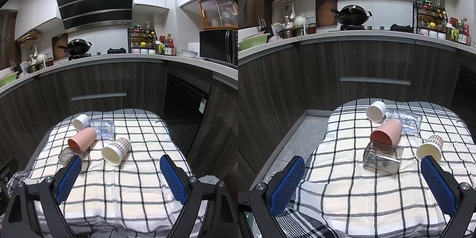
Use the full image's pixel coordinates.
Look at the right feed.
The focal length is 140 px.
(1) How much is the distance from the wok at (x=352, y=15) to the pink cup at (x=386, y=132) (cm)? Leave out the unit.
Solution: 111.1
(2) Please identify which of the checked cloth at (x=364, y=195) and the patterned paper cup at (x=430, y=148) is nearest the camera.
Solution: checked cloth
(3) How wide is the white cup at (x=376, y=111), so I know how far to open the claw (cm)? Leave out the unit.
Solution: 6.8
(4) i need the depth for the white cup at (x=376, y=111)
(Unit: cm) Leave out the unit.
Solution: 51.7
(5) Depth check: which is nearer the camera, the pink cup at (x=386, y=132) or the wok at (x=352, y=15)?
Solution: pink cup
